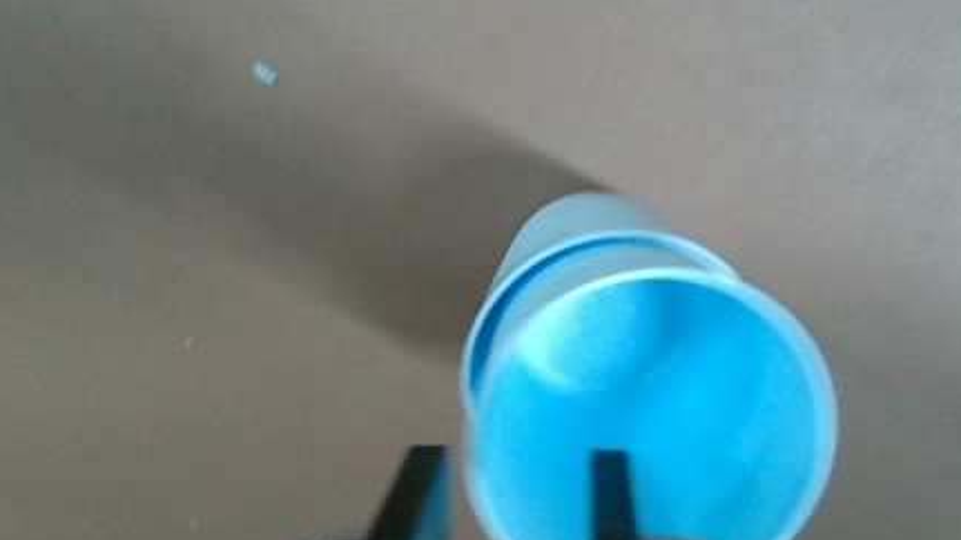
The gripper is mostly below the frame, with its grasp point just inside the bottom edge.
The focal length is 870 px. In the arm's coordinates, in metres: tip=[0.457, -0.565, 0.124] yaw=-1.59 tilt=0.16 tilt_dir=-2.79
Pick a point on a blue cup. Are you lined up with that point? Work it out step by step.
Blue cup: pixel (649, 431)
Spot straight below the gripper: (517, 386)
Error right in the image ≈ 0.039 m
Error up in the image ≈ -0.028 m
Image right, in the arm's axes = (cos(yaw), sin(yaw)) = (cos(-1.59), sin(-1.59)) = (-0.019, -1.000)
Image up, in the arm's axes = (-sin(yaw), cos(yaw)) = (1.000, -0.019)
Move = error right × image right + error up × image up = 0.039 × (-0.019, -1.000) + (-0.028) × (1.000, -0.019) = (-0.029, -0.038) m
New position = tip + move = (0.457, -0.565) + (-0.029, -0.038) = (0.428, -0.603) m
Distance to move = √((-0.029)² + (-0.038)²) = 0.048 m
Lined up (within 0.02 m)? 0.048 ≥ 0.02, so no
